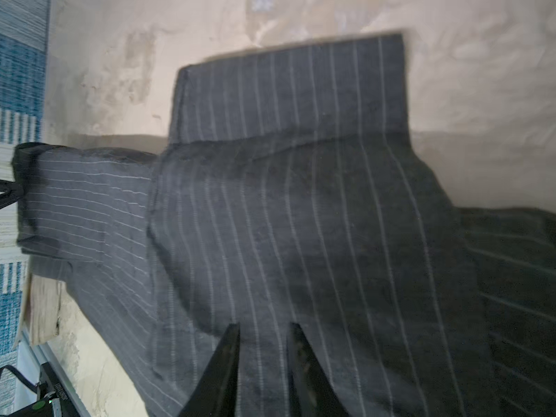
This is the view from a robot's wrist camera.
Query: Is the fingertip distance to the striped cloth at 294,198 shorter than 10 centimeters?
Result: yes
